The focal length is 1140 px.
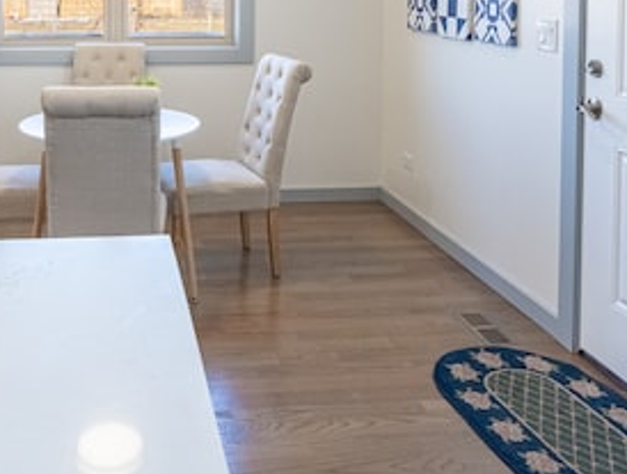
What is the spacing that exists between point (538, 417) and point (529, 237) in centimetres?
112

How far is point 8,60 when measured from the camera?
20.0ft

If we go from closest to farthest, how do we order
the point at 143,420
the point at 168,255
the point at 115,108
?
the point at 143,420, the point at 168,255, the point at 115,108

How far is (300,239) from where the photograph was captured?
561 centimetres

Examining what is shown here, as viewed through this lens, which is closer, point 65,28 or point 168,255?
point 168,255

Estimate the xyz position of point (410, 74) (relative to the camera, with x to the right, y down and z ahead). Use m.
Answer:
(0.50, -0.84, 5.85)

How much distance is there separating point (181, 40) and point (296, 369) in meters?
3.15

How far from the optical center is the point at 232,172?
16.1 ft

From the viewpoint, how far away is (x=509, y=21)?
4265mm

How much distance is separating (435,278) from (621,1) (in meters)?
1.79

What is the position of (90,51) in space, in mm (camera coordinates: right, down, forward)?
(-1154, -962, 5895)

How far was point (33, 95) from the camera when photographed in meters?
6.15

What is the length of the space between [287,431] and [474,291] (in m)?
1.65

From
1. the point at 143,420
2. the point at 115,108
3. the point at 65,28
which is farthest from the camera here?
the point at 65,28

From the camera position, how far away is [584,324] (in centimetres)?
377

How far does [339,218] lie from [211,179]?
1.44 m

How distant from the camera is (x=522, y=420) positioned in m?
3.26

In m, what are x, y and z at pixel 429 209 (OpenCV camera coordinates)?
(0.57, -0.14, 5.62)

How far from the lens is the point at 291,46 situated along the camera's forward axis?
20.6ft

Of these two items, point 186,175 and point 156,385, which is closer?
point 156,385

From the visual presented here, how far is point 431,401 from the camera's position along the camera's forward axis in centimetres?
342

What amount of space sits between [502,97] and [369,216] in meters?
1.78

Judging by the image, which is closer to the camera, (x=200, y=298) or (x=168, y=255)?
(x=168, y=255)
